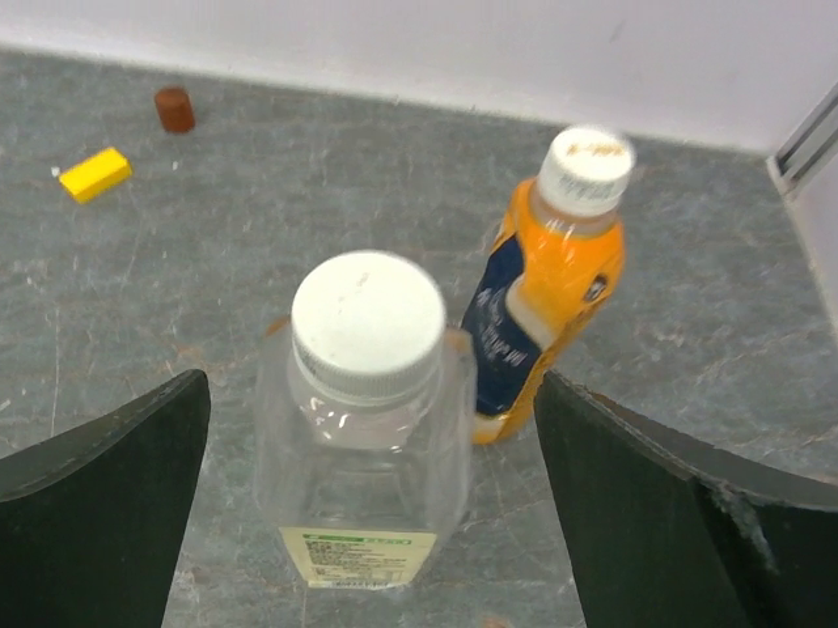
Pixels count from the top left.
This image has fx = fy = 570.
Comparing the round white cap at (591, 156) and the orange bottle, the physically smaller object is the round white cap.
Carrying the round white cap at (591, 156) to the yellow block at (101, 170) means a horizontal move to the left in the frame.
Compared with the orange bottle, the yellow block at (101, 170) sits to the left in the photo.
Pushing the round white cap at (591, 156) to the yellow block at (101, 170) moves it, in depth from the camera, farther
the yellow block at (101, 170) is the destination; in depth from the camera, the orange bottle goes farther
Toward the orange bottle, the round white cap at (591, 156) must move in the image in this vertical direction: down.
